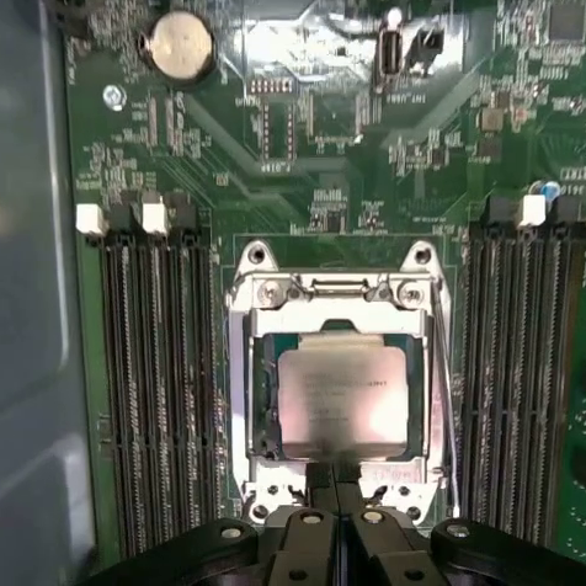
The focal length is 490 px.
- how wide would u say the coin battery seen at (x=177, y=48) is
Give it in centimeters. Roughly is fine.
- To fit around the coin battery seen at (x=177, y=48), the fingers should spread 2 cm.
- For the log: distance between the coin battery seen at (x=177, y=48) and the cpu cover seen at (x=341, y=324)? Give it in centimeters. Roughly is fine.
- The straight-line distance between the coin battery seen at (x=177, y=48) and the cpu cover seen at (x=341, y=324) is 10 cm.
